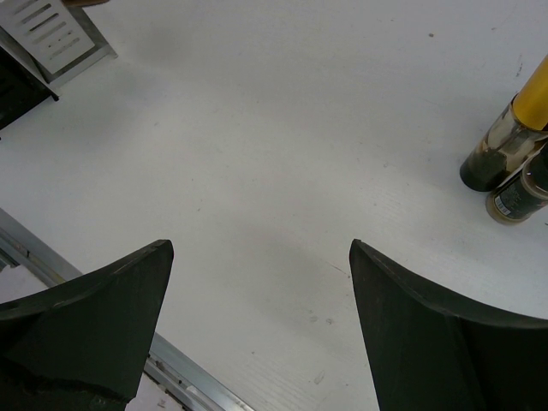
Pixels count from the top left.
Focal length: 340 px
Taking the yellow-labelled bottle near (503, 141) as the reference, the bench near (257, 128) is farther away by 14.0 centimetres.
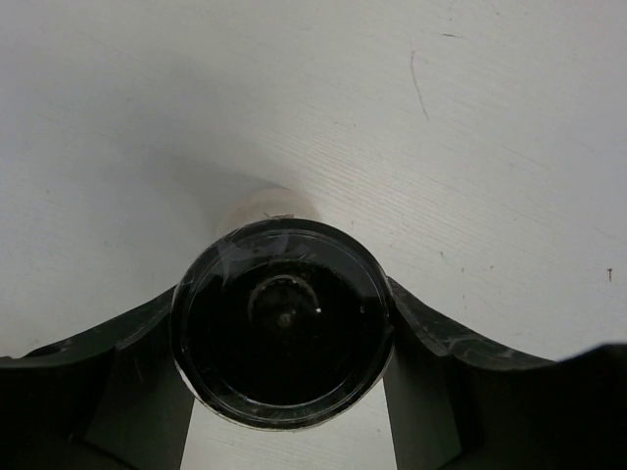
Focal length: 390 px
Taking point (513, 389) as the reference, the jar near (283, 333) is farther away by 6.0 centimetres.
